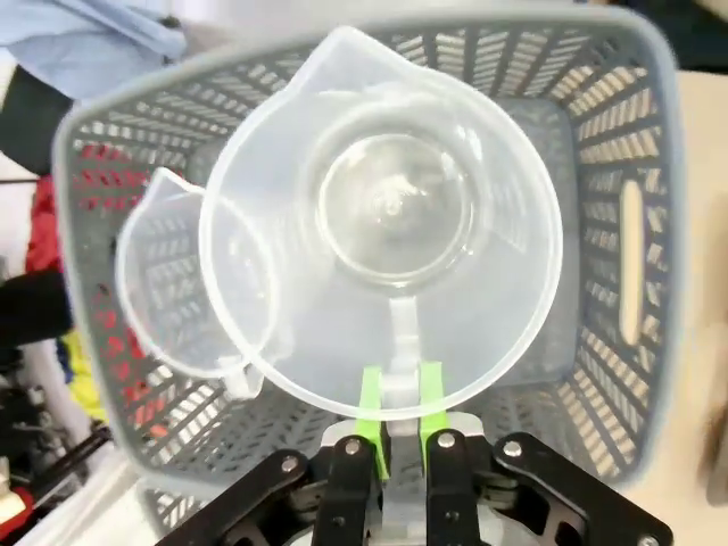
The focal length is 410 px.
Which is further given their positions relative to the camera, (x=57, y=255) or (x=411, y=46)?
(x=57, y=255)

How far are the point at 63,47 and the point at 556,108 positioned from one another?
1.131 m

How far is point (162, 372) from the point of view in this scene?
0.861 feet

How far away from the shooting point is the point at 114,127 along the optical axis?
0.194 meters

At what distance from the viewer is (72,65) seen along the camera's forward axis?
78.5 cm

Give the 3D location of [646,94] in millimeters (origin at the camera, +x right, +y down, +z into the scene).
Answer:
(118, -78, 135)

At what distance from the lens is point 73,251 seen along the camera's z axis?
191mm

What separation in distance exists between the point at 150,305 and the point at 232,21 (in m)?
1.333

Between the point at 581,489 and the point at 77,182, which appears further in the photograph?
the point at 77,182

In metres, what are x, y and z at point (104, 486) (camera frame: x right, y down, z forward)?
(-1.082, 0.848, 1.296)

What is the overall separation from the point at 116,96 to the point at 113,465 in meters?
1.842

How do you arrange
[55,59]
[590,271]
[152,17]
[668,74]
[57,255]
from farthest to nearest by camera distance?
1. [57,255]
2. [152,17]
3. [55,59]
4. [590,271]
5. [668,74]

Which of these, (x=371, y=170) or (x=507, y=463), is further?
(x=371, y=170)

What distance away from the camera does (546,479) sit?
84mm

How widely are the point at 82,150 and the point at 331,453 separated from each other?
0.697 ft

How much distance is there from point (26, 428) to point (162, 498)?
2121 mm

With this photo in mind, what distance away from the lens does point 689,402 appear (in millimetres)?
263

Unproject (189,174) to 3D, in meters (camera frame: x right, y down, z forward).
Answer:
(-0.137, -0.080, 0.291)

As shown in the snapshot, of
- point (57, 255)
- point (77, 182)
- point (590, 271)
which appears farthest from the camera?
point (57, 255)

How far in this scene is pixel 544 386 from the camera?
0.273 m

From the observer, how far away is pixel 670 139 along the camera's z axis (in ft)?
0.411

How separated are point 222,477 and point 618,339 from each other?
0.782 ft

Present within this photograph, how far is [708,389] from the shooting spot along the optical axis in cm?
25.6
